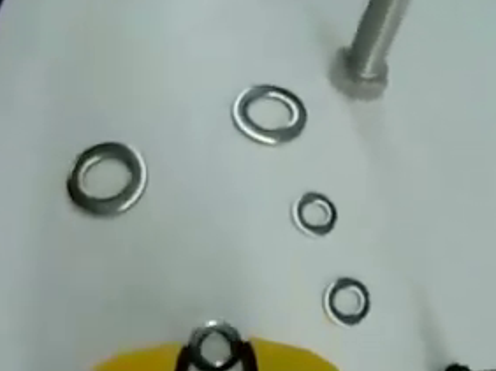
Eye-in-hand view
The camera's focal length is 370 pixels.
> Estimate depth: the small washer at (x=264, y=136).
About 16.9 cm
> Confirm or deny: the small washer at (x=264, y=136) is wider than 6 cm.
No
